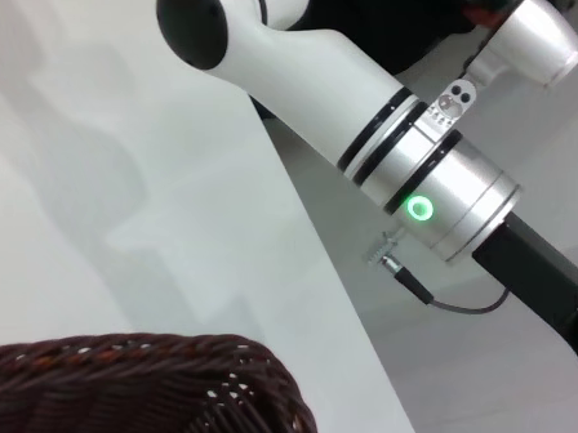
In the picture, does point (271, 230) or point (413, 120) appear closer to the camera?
point (413, 120)

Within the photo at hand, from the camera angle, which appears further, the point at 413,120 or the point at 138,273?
the point at 138,273

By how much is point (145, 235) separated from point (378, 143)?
0.349m

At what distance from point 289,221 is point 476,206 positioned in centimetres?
49.3

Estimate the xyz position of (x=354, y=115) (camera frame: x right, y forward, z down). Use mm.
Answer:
(37, 448, -58)

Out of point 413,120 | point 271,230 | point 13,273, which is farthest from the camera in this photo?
point 271,230

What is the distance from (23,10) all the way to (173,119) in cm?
18.1

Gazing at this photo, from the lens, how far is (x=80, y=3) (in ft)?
2.497

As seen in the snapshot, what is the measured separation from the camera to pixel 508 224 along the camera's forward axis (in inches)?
17.96

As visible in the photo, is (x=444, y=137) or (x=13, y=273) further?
(x=13, y=273)

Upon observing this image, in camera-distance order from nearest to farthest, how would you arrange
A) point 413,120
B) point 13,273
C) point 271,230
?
point 413,120
point 13,273
point 271,230

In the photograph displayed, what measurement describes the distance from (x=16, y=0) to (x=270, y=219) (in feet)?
1.166

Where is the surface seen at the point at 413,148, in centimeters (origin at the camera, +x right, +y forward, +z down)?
(7.1, 44.5, -3.9)

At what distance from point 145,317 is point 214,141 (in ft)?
0.776

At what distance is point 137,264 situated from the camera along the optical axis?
0.717 m

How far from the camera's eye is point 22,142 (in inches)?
25.86

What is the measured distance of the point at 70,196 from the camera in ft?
2.237

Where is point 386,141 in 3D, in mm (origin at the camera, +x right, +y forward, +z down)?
(55, 446, -43)

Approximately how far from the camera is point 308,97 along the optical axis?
0.453 meters

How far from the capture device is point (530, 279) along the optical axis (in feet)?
1.527

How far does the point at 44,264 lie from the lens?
2.099 feet

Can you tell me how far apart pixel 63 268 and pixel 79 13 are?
0.260 metres

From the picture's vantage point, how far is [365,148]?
44.9 cm
